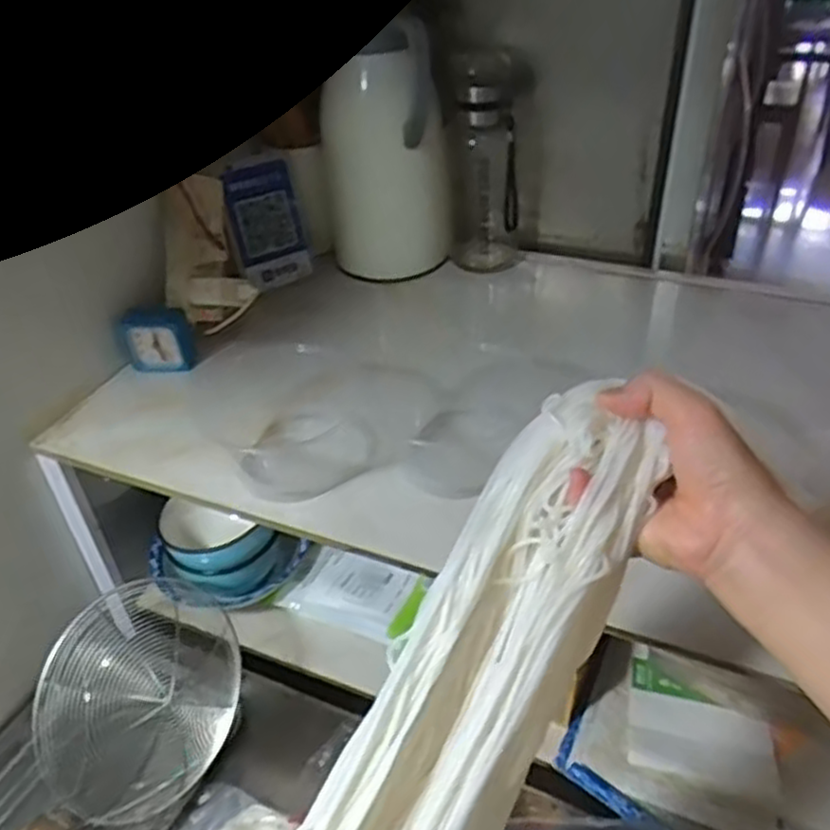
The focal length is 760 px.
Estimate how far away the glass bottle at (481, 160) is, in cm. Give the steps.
Opposite edges: (484, 49), (487, 273)
True size ~ 25.4 cm
Size in the image = sqrt((487 - 484)**2 + (273 - 49)**2) = 224 px
Distance from the camera = focal length * true size / size in the image = 760 * 25.4 / 224 = 86.2 cm
